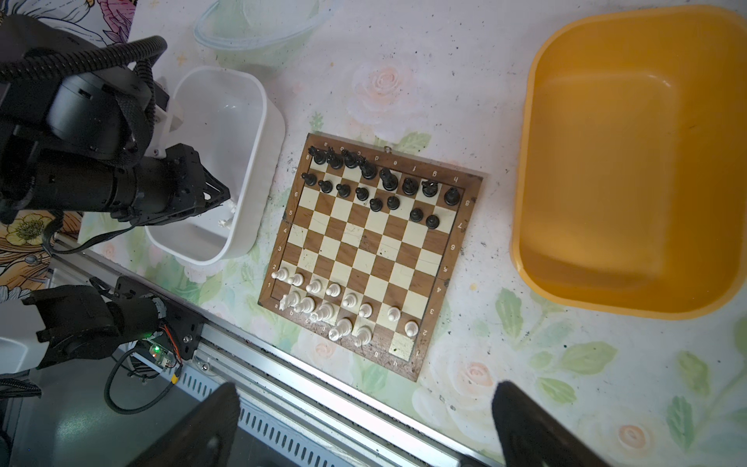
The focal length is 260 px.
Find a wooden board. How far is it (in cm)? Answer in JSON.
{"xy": [374, 252], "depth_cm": 33.3}
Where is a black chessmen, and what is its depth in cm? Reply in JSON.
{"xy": [368, 169], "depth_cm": 32.1}
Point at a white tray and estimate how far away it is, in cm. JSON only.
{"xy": [226, 117], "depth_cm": 42.5}
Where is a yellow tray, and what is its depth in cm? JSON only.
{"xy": [606, 182], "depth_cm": 27.9}
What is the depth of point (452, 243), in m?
0.308
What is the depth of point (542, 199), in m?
0.294
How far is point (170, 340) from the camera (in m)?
0.426
